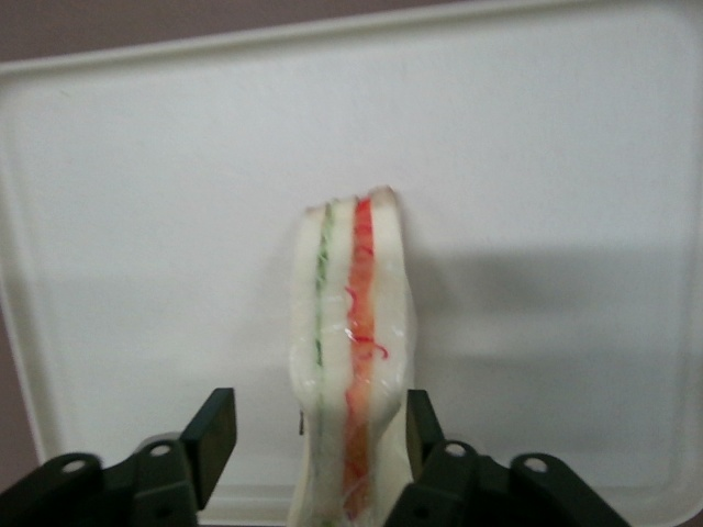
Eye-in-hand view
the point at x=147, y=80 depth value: 0.217 meters
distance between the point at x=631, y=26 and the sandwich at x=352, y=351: 0.190 meters
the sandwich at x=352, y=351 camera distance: 0.160 meters
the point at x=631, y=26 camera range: 0.190 meters
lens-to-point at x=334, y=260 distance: 0.186 meters
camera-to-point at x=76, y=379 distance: 0.256 meters
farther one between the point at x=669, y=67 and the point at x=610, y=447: The point at x=610, y=447
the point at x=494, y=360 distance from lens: 0.224 meters
